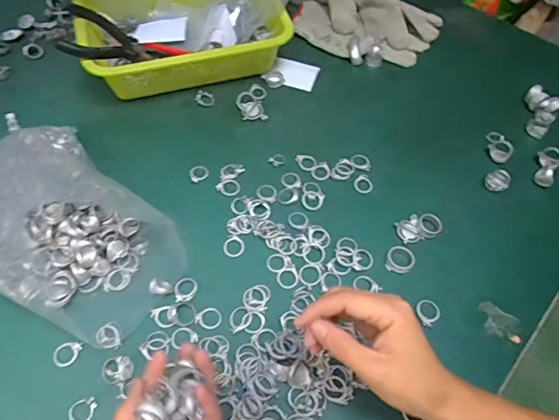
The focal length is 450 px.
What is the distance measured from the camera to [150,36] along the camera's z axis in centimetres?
63.5

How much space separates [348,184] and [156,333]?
27.0 centimetres

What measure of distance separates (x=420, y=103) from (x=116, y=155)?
1.360 ft

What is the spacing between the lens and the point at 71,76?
624 millimetres

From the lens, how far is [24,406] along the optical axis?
392 millimetres

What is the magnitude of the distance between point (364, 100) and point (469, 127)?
143mm

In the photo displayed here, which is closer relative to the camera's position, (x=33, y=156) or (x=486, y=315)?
(x=486, y=315)

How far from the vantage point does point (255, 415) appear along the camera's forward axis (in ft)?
1.252

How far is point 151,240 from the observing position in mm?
470

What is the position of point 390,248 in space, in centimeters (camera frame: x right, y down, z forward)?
(11.7, 4.0, 48.0)

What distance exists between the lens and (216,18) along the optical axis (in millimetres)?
617

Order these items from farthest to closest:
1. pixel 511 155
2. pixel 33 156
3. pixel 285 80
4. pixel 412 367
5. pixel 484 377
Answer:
pixel 285 80, pixel 511 155, pixel 33 156, pixel 484 377, pixel 412 367

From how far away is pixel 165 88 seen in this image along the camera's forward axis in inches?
23.40

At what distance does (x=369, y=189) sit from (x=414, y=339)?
0.252 meters

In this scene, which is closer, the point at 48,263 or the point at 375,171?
the point at 48,263

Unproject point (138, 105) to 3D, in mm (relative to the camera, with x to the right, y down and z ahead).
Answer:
(-188, -139, 596)

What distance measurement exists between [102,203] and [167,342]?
0.162 metres

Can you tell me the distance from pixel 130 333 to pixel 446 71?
551 mm

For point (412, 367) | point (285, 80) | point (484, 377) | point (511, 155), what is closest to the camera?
point (412, 367)

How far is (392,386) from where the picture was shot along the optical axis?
30.2 cm

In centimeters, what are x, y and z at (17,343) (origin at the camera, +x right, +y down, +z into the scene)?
(-25.3, 12.8, 43.0)

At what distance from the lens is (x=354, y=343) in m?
0.314

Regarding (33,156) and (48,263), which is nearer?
(48,263)
